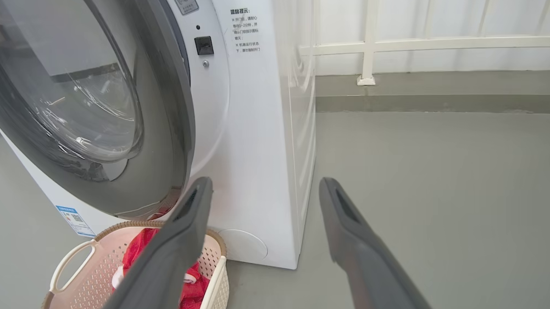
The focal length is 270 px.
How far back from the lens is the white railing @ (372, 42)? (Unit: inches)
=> About 44.1 inches
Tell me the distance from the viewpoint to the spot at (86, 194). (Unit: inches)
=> About 18.2 inches
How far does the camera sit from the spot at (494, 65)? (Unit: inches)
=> About 46.2 inches
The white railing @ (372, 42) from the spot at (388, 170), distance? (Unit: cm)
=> About 58.3 centimeters
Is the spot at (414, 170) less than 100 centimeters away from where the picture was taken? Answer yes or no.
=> Yes
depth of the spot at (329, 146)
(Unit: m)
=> About 0.965 meters
